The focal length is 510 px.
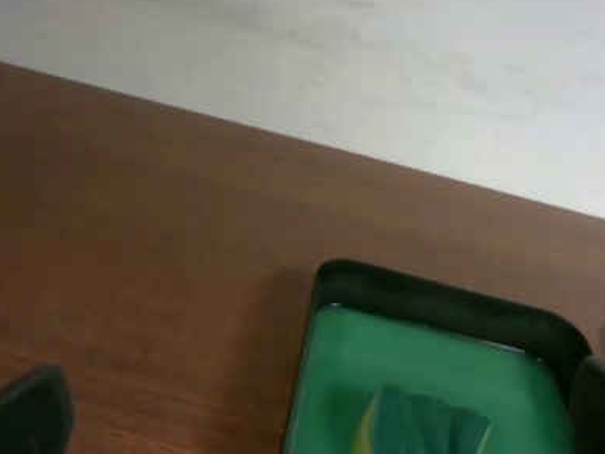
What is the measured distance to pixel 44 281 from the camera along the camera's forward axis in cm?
34.4

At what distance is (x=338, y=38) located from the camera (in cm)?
56.9

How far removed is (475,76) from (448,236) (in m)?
0.198

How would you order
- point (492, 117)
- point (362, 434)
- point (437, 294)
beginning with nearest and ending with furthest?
point (362, 434), point (437, 294), point (492, 117)

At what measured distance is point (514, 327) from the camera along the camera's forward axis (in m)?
0.360

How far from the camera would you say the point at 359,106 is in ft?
1.984

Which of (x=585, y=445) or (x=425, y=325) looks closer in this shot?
(x=585, y=445)

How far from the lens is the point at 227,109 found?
2.068 ft

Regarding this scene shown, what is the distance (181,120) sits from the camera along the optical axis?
0.608 metres

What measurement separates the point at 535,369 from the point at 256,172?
32.0cm

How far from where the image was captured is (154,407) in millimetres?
280

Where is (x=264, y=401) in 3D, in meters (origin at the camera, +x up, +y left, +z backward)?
(-0.100, 0.021, -0.298)

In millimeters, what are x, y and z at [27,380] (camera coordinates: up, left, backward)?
(-25, 45, -87)

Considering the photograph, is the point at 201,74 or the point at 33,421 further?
the point at 201,74

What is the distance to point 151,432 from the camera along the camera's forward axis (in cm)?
26.8

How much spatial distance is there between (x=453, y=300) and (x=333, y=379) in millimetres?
107

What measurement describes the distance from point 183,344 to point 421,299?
0.165 meters

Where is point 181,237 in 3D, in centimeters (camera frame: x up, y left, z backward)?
(-0.9, 9.6, -41.4)

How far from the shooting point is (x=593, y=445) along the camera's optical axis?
0.088 m

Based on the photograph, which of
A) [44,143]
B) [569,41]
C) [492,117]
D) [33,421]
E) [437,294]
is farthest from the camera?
[492,117]

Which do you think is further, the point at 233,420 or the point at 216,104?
the point at 216,104

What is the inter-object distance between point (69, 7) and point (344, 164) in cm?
37.1

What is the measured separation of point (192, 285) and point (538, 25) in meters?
0.452
